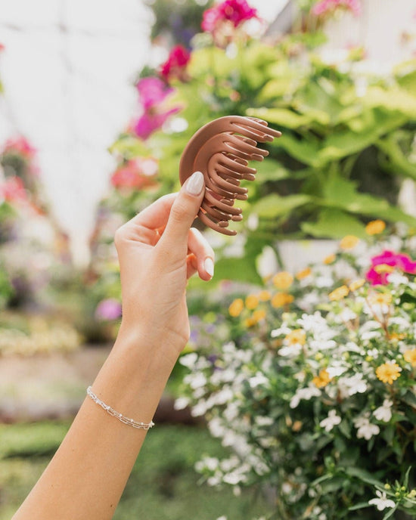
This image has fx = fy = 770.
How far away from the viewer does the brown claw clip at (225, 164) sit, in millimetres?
595 mm

